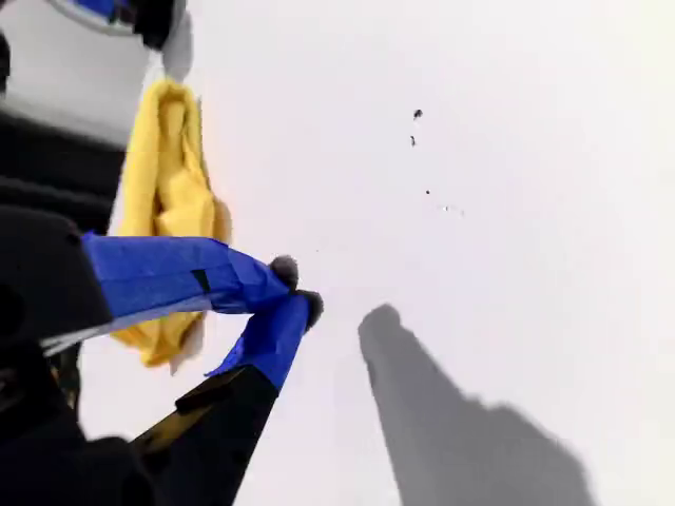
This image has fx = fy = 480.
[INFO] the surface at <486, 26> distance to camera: 132 millimeters
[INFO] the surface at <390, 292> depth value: 148 millimeters
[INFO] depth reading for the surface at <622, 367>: 94 millimeters
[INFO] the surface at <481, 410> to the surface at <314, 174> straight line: 112 millimeters
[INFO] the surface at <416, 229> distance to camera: 143 millimeters
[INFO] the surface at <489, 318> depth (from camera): 119 millimeters
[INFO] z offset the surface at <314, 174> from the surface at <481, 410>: 75 millimeters
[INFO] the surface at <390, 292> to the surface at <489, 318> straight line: 37 millimeters
